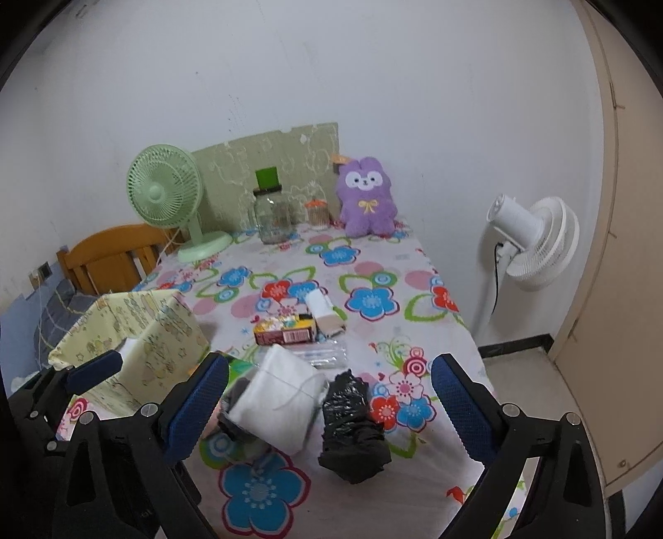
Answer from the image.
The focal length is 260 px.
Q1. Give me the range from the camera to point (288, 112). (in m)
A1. Its depth is about 0.566 m.

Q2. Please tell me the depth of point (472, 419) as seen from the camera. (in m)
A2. It's 0.073 m away.

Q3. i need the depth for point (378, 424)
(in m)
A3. Estimated at 0.205 m.

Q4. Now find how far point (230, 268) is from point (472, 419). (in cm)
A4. roughly 53.8 cm

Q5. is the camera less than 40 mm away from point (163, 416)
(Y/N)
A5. N.

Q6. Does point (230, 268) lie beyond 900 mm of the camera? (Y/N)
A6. N.

